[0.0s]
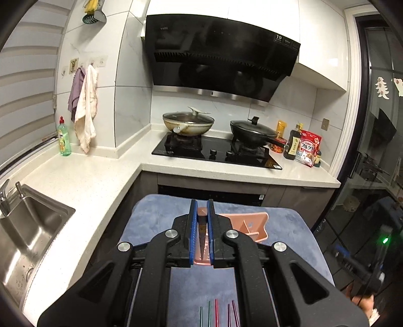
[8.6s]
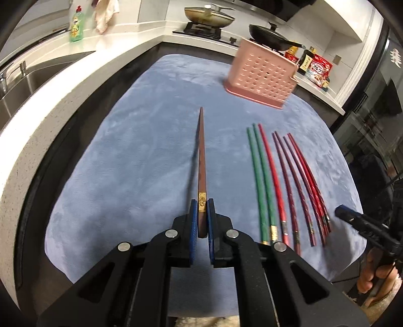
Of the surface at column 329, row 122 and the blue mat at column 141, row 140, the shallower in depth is the blue mat at column 141, row 140.
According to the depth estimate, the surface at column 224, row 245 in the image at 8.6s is 0.067 m from the camera.
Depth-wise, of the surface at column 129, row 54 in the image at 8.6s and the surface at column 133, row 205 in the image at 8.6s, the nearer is the surface at column 133, row 205 in the image at 8.6s.
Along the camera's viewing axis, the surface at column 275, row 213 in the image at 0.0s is 0.583 m out.
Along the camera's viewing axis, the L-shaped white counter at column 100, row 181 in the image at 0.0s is 0.513 m out.
